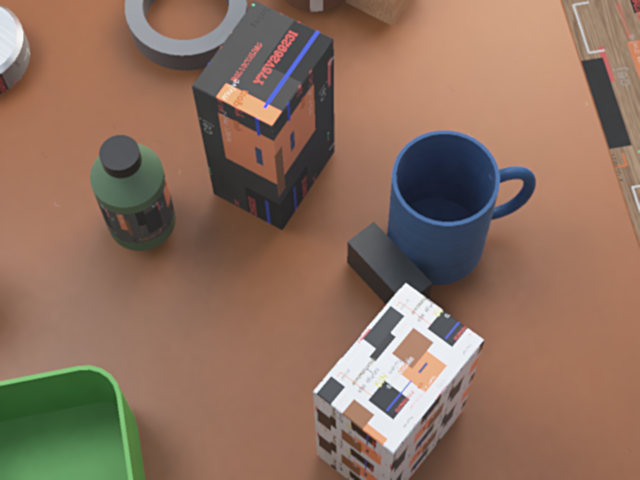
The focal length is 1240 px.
Relative to the camera, the mug @ column 448, row 193 sits at a depth of 39.8 inches.
In this image, the depth of the bottle @ column 132, row 194 is roughly 36.7 inches.
Between the box @ column 395, row 390 and the block @ column 384, row 264, the nearer to the camera turns out to be the box.
Given the surface at column 247, row 155 and the surface at column 582, row 91, the farther one from the lens is the surface at column 582, row 91.
The z-distance from the camera to the surface at column 69, row 477 is 36.6 inches.
From where the picture was taken, the surface at column 115, row 298 is about 39.1 inches away.
The straight-line distance between the block @ column 384, row 264 and the mug @ column 448, row 193 is 3.8 inches.
